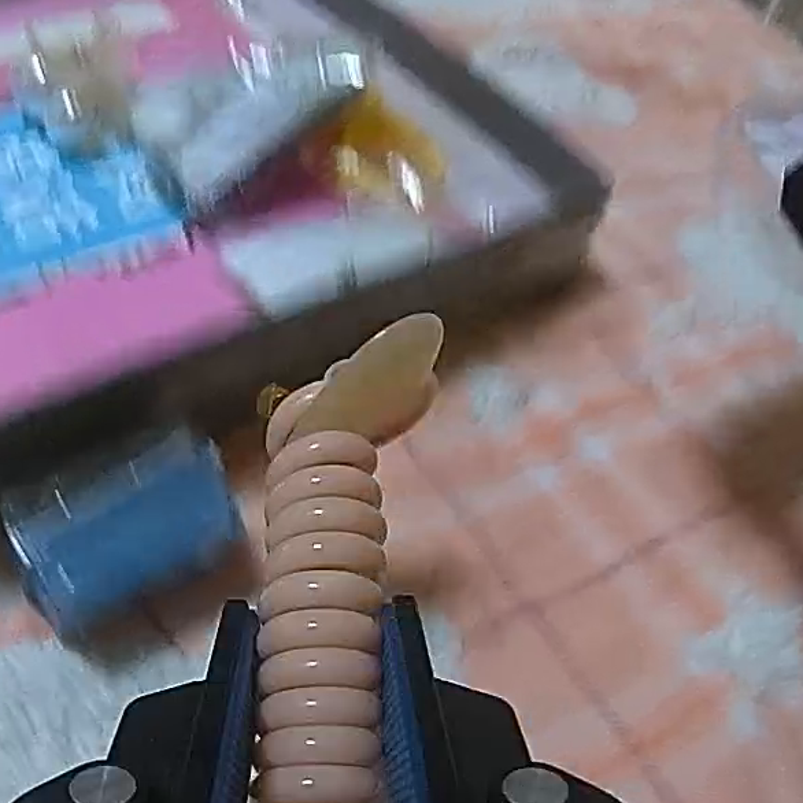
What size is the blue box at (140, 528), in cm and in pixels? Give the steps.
Real size ≈ 4.3 cm
Opposite edges: (21, 581), (229, 489)
Apparent size = √((229 - 21)² + (581 - 489)²) = 227 px
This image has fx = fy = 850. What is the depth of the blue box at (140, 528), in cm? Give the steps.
Distance = focal length · real size / apparent size = 850 · 4.3 / 227 = 16.1 cm
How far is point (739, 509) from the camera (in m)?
0.21
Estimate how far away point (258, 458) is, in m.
0.20
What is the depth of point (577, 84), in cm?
33.7
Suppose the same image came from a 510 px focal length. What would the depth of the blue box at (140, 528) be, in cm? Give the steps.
Distance = focal length · real size / apparent size = 510 · 4.3 / 227 = 9.7 cm
